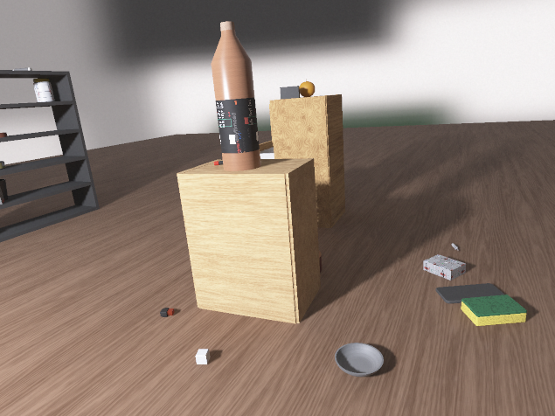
Q1. Estimate how far from the lens the box near (444, 266) is. Use centimetres.
A1. 102.5 cm.

Q2. Is the block near (289, 92) nearer to the camera than the phone near (467, 292), or the other way round?
A2. The phone.

Q3. Say the depth of pixel (242, 119). Use centimetres.
A3. 82.1 cm.

Q4. If you stretched a string from pixel (291, 87) straight to the sponge near (493, 310), how long would it be (centimetres)?
A4. 99.2 cm.

Q5. Is it the sponge near (493, 310) or pixel (315, 218) that's closer to the camera?
A5. The sponge near (493, 310).

Q6. What's the camera's distance to pixel (297, 290) (centimetres)?
A6. 85.8 cm.

